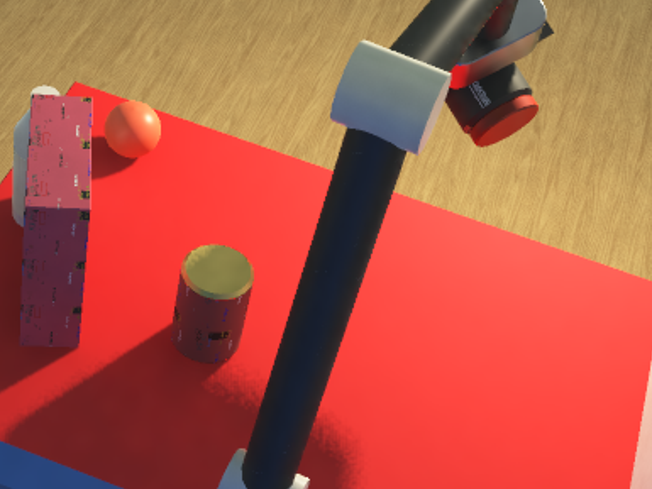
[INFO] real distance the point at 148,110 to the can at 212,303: 0.33 meters
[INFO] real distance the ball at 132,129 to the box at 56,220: 0.32 meters
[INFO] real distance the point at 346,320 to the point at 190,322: 0.42 meters
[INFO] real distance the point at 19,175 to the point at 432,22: 0.64 meters
